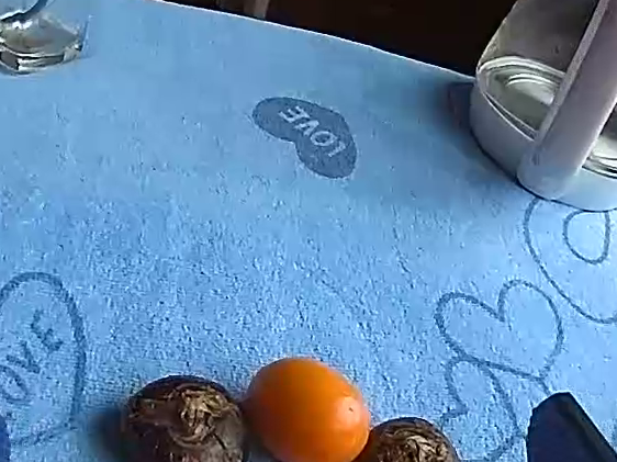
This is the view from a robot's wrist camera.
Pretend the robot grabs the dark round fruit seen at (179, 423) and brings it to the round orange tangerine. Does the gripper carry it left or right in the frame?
right
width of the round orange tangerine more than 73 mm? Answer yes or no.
no
